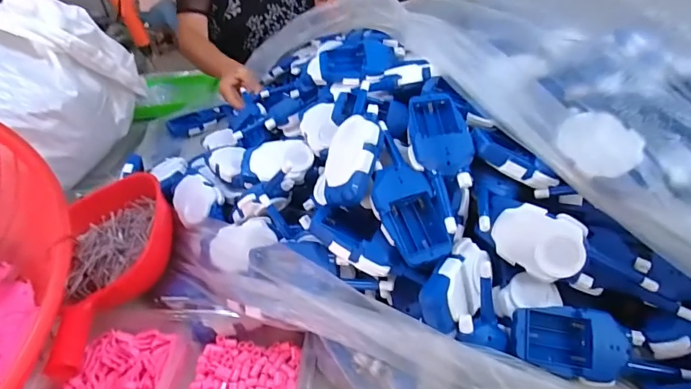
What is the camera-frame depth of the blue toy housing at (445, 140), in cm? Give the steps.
Edge pixels: (442, 93), (442, 176)
Actual size across the view ≈ 9.3 cm
Size in the image = 176 − 93 = 83 px
Focal length ≈ 420 px
Distance = focal length × actual size / size in the image = 420 × 9.3 / 83 = 47.1 cm
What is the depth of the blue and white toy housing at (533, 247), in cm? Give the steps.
Edge pixels: (490, 234), (587, 234)
Actual size across the view ≈ 10.0 cm
Size in the image = 587 − 490 = 97 px
Distance = focal length × actual size / size in the image = 420 × 10.0 / 97 = 43.3 cm
